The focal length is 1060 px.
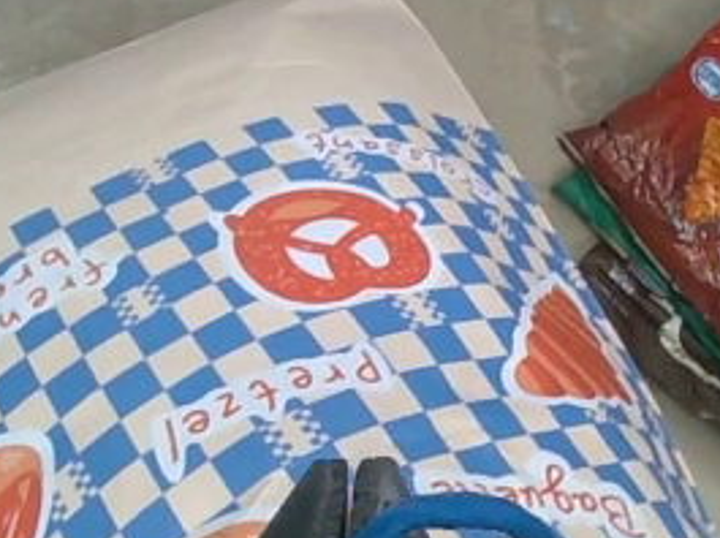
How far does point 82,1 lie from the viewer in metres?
0.517

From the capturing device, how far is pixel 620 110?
1.833 feet

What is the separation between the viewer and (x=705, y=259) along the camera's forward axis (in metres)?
0.539

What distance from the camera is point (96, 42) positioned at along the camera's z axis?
516 mm

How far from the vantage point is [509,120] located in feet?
1.867

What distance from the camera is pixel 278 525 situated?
0.380 feet

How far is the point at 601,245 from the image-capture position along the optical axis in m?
0.563

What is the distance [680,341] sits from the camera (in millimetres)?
555
